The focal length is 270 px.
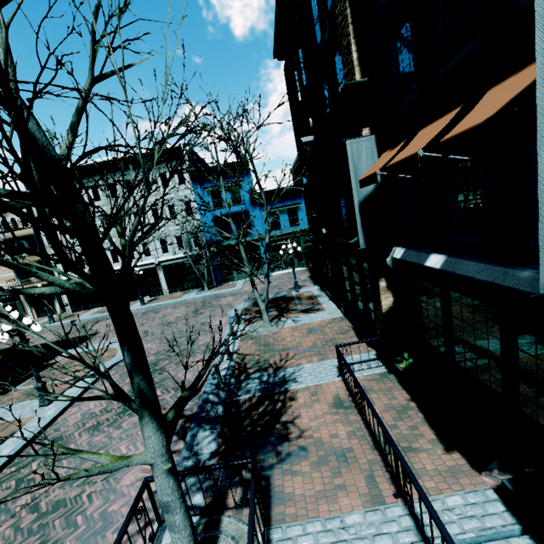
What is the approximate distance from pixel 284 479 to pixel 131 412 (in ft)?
19.8

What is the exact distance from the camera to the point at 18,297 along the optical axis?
28.4 m

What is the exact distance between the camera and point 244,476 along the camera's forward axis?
575cm

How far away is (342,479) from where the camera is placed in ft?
17.3

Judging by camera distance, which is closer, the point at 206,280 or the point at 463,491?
the point at 463,491

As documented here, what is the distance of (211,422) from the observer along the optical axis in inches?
298

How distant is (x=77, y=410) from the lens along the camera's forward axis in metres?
9.78

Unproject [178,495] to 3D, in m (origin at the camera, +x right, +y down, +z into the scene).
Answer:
(-1.31, 3.11, 3.79)

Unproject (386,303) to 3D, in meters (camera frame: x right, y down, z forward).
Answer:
(3.41, 0.95, 8.10)

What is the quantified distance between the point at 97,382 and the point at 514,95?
14.9 metres

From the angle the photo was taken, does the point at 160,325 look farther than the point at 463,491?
Yes

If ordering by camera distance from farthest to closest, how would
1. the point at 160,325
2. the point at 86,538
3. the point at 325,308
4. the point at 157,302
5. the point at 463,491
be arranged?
1. the point at 157,302
2. the point at 160,325
3. the point at 325,308
4. the point at 86,538
5. the point at 463,491

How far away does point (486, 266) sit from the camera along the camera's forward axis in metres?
4.38

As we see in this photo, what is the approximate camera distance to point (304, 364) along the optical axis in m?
9.63

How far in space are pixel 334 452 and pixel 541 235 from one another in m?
5.55

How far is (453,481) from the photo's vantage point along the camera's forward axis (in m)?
4.85

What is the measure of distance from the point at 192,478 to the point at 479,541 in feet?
17.0

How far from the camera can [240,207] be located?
85.0 feet

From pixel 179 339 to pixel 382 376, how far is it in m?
10.7

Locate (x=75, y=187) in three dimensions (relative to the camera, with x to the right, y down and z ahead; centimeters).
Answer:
(-221, -95, 306)

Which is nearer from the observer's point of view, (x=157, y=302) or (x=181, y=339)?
(x=181, y=339)

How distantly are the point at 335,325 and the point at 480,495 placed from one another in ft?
25.9

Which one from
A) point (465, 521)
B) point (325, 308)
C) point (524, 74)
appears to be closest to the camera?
point (524, 74)
